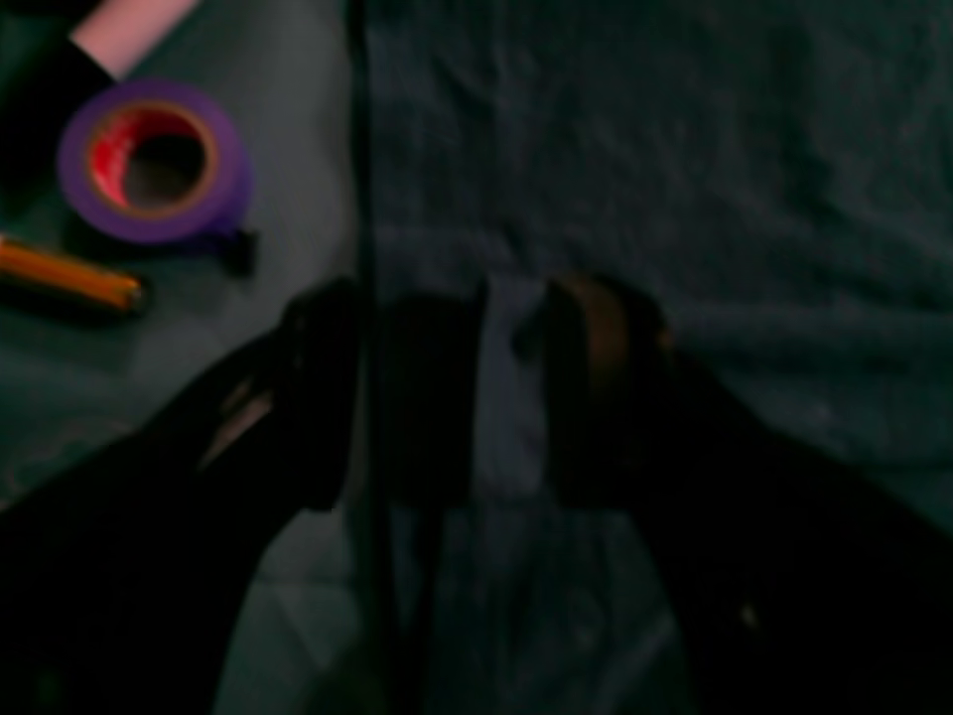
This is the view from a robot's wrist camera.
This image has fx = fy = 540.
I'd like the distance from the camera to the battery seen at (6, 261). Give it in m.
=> Approx. 0.161 m
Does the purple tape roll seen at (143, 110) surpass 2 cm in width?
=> Yes
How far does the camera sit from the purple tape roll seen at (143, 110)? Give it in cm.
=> Approx. 16.7 cm
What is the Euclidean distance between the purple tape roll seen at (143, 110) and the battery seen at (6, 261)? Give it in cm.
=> Approx. 6.2 cm
